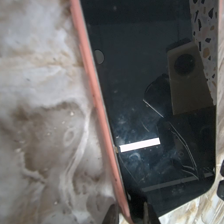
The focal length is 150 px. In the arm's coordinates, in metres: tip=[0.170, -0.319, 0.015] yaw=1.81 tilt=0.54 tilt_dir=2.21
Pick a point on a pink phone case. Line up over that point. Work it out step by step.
Pink phone case: at (94, 94)
Spot straight below the gripper: (130, 215)
Offset right in the picture ≈ -0.017 m
Offset up in the picture ≈ 0.070 m
Picture right, in the arm's axes = (cos(yaw), sin(yaw)) = (cos(1.81), sin(1.81)) = (-0.237, 0.972)
Picture up, in the arm's axes = (-sin(yaw), cos(yaw)) = (-0.972, -0.237)
Move = offset right × picture right + offset up × picture up = -0.017 × (-0.237, 0.972) + 0.070 × (-0.972, -0.237) = (-0.064, -0.033) m
Goal = tip + move = (0.170, -0.319) + (-0.064, -0.033) = (0.106, -0.352) m
Length of the move = √((-0.064)² + (-0.033)²) = 0.072 m
Lined up before moving (within 0.02 m)? 0.072 ≥ 0.02, so no
